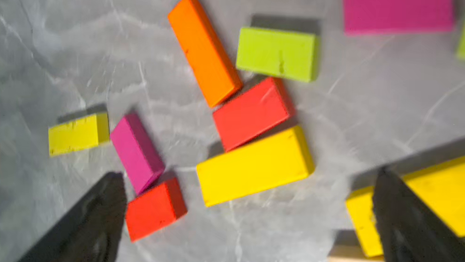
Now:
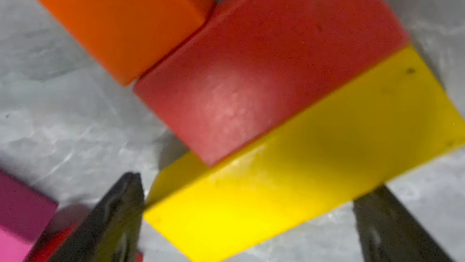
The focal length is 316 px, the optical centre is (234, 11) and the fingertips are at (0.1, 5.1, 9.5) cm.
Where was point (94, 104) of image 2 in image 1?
[193, 119]
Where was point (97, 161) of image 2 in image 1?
[186, 147]
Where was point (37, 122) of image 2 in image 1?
[172, 123]
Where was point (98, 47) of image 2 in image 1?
[205, 92]
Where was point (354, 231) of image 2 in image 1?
[276, 216]
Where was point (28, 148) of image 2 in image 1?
[165, 135]
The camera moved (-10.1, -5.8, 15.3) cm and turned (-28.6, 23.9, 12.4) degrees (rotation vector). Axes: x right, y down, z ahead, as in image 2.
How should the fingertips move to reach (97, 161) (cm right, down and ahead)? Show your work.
Same point in image 1: (186, 147)
Lens distortion: small
With the camera's turn undone = (186, 147) rotated by (28.6, -23.9, -12.4) degrees = (60, 10)
Shift in y = 10 - 161 = -151 px
Pixels from centre = 10 - 11 = -1 px
Depth = (focal length * move down - pixels from centre * move ahead) / shift = (316 * (-5.8) - (-1) * 15.3) / (-151) = (-1832.8 - (-15.3)) / (-151) = -1817.5 / (-151) = 12.0 cm
Right of the camera: about -5.2 cm
Down from the camera: about 5.3 cm
From the fingertips = (right, down, depth) - fingertips = (-5.2, 5.3, 12.0) - (0.1, 5.1, 9.5) = (-5.3, 0.2, 2.5) cm
Between the fingers? no
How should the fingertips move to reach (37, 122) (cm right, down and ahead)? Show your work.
Same point in image 1: (172, 123)
Lens distortion: small
With the camera's turn undone = (172, 123) rotated by (28.6, -23.9, -12.4) degrees = (34, -8)
Shift in y = -8 - 122 = -130 px
Pixels from centre = -8 - 11 = -19 px
Depth = (focal length * move down - pixels from centre * move ahead) / shift = (316 * (-5.8) - (-19) * 15.3) / (-130) = (-1832.8 - (-290.7)) / (-130) = -1542.1 / (-130) = 11.9 cm
Right of the camera: about -7.5 cm
Down from the camera: about 3.9 cm
From the fingertips = (right, down, depth) - fingertips = (-7.5, 3.9, 11.9) - (0.1, 5.1, 9.5) = (-7.6, -1.2, 2.4) cm
Between the fingers? no
